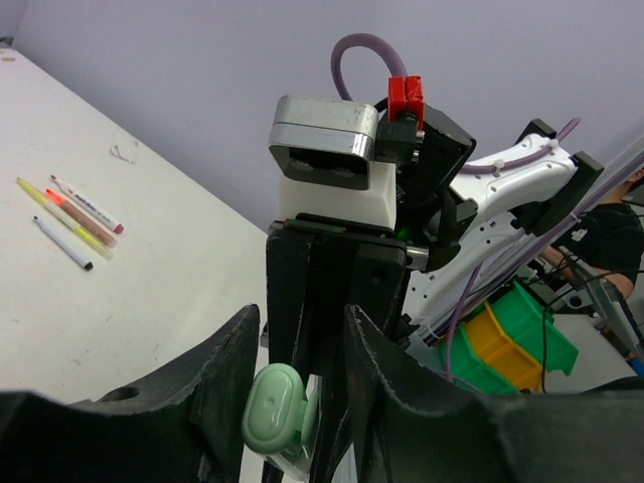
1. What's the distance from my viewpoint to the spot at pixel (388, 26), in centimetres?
About 67.7 cm.
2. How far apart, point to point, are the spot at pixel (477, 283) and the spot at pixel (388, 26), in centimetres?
About 52.4 cm.
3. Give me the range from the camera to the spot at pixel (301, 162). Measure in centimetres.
About 16.7 cm.
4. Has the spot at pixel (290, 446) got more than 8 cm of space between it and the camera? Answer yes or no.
Yes.
